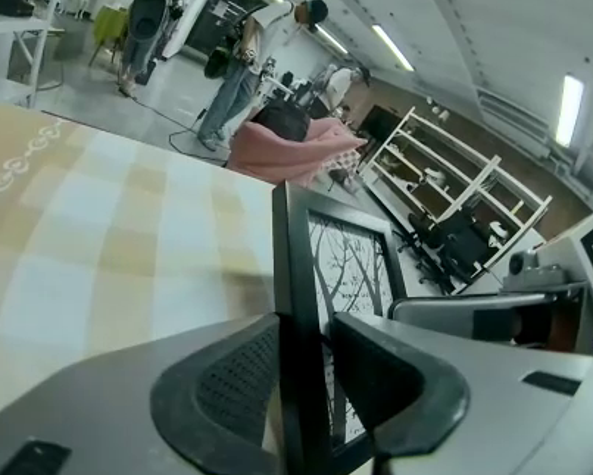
1. which is nearer, point <481, 297> or point <328, 55>
Point <481, 297> and point <328, 55> differ in depth, and the closer of them is point <481, 297>.
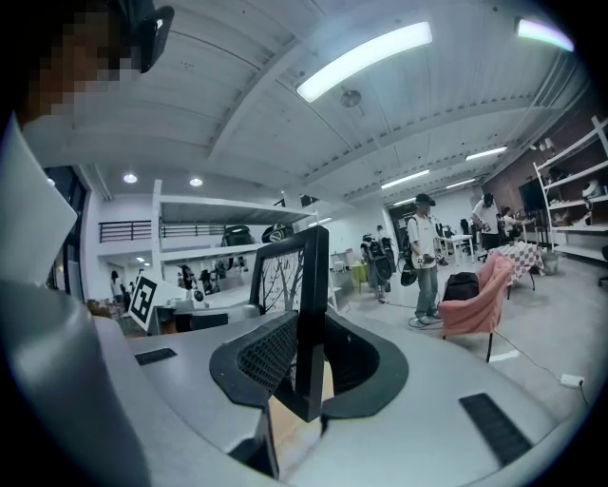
2. which is nearer, point <353, 126> or point <339, 179>
Point <353, 126> and point <339, 179> differ in depth, and the closer of them is point <353, 126>.
